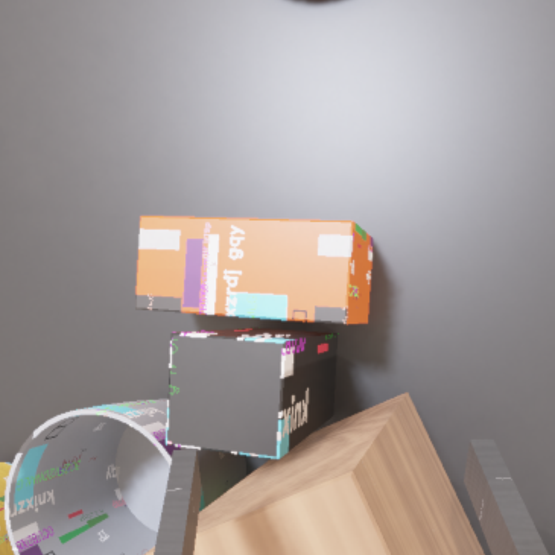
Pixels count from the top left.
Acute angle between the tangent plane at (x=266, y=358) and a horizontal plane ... 0 deg
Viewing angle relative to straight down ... 16 deg
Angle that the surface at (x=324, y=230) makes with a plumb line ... 89 deg
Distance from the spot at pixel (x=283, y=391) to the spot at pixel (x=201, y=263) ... 7.4 centimetres
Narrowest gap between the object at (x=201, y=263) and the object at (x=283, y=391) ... 0.6 centimetres
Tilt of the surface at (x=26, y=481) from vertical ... 2 deg
